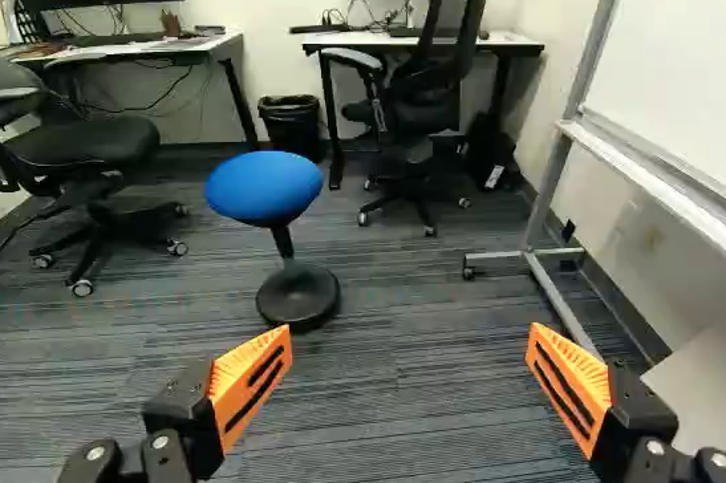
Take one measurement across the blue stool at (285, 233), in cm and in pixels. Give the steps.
Physical size: about 60.9 cm
Edges: (248, 152), (325, 320)
Apparent size = sqrt((325 - 248)^2 + (320 - 152)^2) = 185 px
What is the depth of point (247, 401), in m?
0.140
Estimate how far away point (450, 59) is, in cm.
123.2
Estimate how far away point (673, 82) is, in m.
0.662
